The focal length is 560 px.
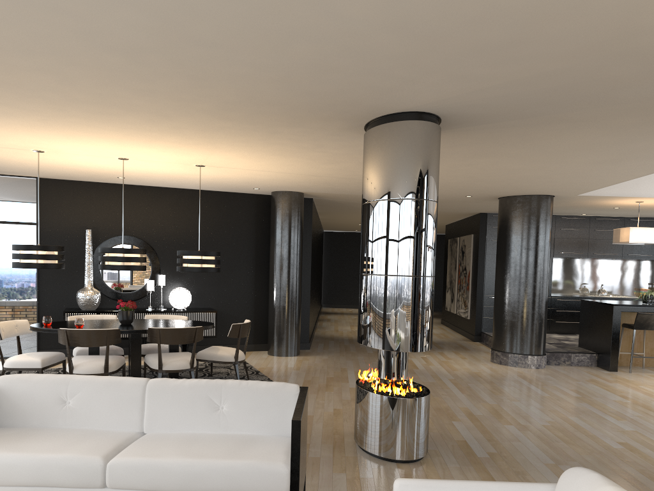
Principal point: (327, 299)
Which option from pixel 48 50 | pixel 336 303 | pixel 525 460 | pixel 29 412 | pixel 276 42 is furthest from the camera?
pixel 336 303

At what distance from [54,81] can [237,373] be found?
405 centimetres

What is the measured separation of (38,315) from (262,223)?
3.82 metres

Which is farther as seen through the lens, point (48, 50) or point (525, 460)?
point (525, 460)

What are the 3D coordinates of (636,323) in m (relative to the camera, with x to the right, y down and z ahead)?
(4.82, 0.38, 8.78)

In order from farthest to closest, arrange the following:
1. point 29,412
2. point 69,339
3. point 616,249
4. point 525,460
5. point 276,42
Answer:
point 616,249, point 69,339, point 525,460, point 29,412, point 276,42

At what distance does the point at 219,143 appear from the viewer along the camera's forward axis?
5662 mm

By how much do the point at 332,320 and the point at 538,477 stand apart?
1156cm

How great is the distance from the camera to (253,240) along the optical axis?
9.76 meters

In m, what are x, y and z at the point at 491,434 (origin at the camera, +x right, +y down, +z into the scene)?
(1.56, 1.27, 5.33)

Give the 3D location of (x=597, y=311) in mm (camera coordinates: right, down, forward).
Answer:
(4490, 200, 9360)

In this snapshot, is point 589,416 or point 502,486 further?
point 589,416

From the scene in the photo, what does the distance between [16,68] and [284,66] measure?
172cm

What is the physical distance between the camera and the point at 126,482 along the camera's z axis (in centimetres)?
294

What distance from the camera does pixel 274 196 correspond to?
30.6ft

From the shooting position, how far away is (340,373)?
8140 mm

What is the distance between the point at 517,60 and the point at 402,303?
74.5 inches

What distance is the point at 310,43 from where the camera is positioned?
302 centimetres

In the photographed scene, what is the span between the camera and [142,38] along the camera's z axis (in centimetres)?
301

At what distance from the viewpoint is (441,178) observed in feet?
24.4

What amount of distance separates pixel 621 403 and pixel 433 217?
4.01 meters

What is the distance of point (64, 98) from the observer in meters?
4.22

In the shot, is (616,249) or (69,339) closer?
(69,339)
